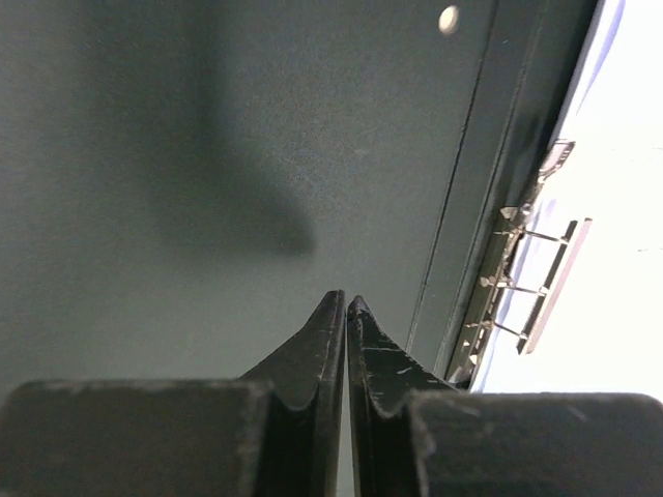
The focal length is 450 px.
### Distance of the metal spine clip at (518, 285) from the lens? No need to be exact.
19 cm

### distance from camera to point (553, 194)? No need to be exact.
18 cm

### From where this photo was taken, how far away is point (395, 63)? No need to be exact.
14 cm

